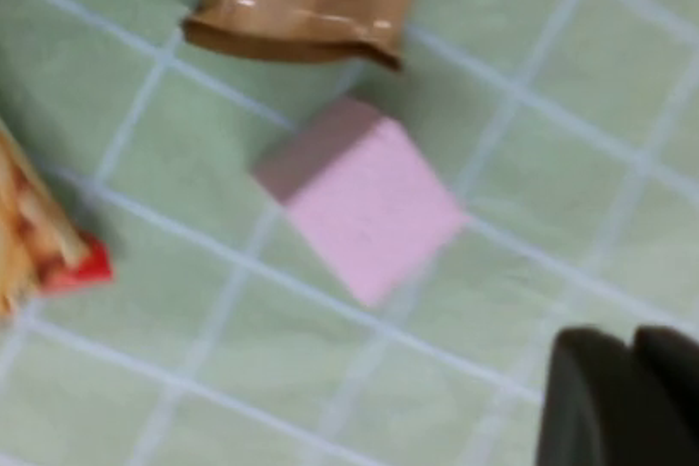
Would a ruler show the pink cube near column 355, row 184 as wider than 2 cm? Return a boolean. true
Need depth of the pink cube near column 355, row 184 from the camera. Somewhere near 0.265 m.
